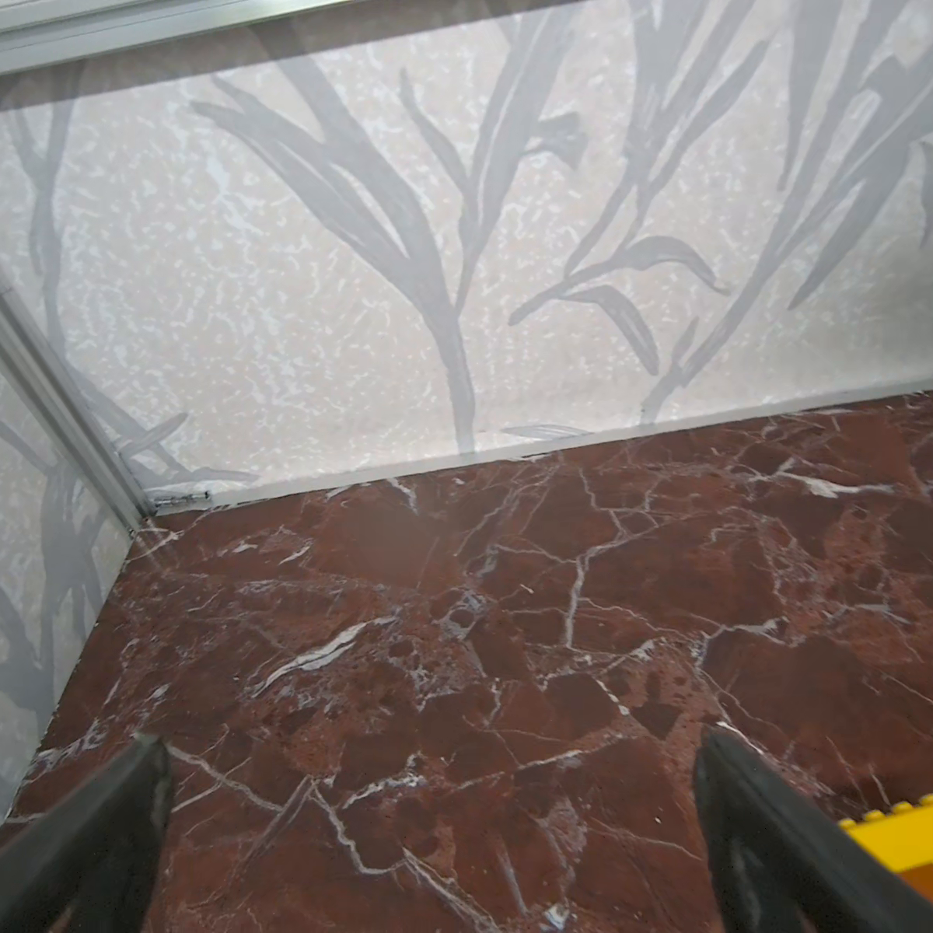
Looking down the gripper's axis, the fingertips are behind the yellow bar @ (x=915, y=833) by 9 cm.
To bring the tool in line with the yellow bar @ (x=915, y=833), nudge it right.
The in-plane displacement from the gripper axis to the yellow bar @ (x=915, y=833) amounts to 24 cm to the right and 19 cm down.
